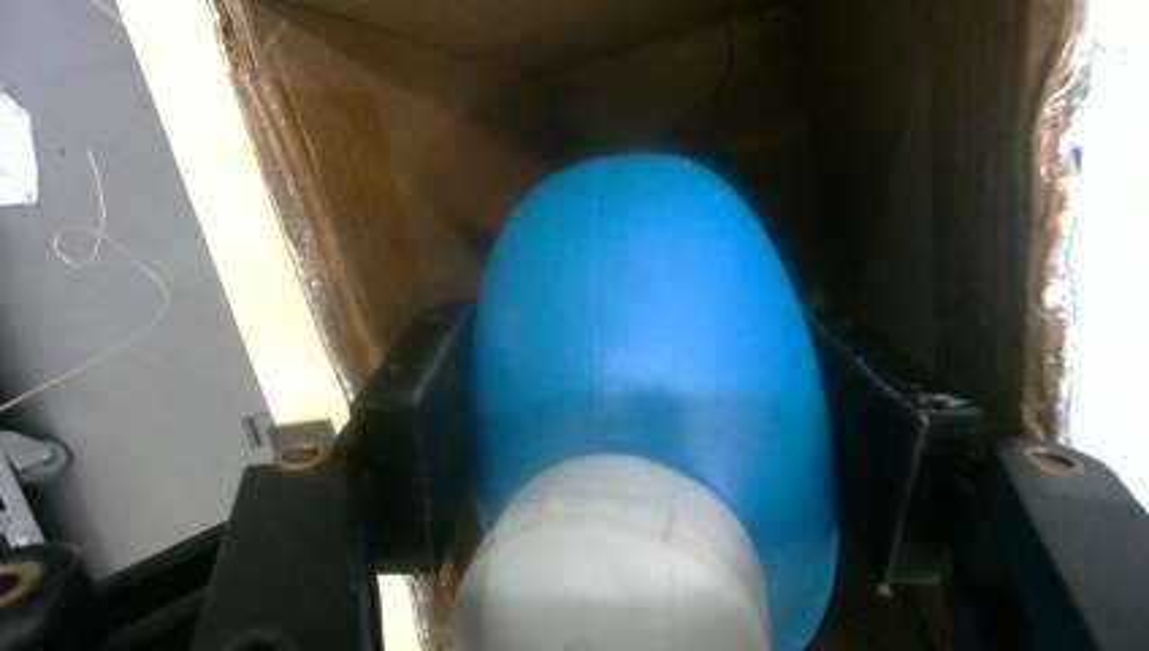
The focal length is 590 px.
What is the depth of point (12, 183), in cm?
115.7
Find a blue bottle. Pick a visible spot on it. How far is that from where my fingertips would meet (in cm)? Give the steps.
Where the fingertips would meet: pixel (625, 364), depth ~ 11.4 cm
Blue bottle: pixel (643, 353), depth ~ 7.7 cm
Ahead = object depth - fingertip depth = 7.7 - 11.4 = -3.7 cm
Right of the fingertips ~ -0.1 cm
Down from the fingertips ~ -0.4 cm
Distance = sqrt(ahead**2 + right**2 + down**2) = sqrt((-3.7)**2 + (-0.1)**2 + (-0.4)**2) = 3.7 cm
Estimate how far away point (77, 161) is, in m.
1.114
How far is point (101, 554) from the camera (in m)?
1.433
